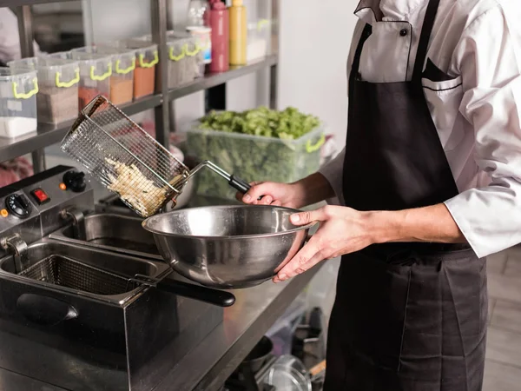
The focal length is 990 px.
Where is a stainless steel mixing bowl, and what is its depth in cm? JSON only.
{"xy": [227, 243], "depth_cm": 145.0}
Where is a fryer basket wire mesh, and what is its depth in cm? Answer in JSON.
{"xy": [124, 157], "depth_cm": 170.7}
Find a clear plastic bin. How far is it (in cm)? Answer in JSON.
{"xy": [253, 158], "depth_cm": 236.6}
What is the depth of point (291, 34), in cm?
309.0
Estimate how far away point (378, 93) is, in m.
1.61
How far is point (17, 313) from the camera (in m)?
1.61
